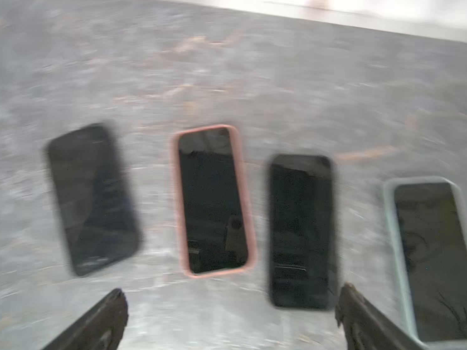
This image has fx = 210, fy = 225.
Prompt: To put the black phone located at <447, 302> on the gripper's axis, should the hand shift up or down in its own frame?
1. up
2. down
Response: 2

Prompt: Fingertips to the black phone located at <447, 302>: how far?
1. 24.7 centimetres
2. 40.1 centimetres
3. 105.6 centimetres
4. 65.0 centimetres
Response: 1

